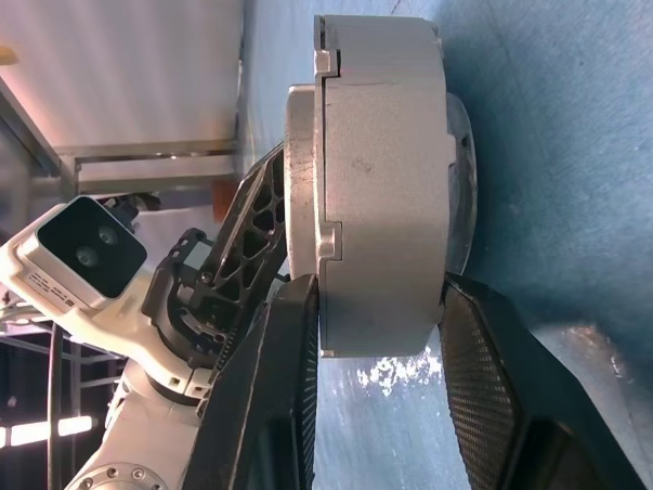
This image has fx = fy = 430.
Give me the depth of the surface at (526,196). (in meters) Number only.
0.102

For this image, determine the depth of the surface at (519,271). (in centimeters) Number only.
10.7

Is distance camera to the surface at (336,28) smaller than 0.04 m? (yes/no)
no

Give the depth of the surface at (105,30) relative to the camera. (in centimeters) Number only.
70.6

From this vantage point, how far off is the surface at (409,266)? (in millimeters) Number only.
87

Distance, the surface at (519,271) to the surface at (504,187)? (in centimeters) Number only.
2.2

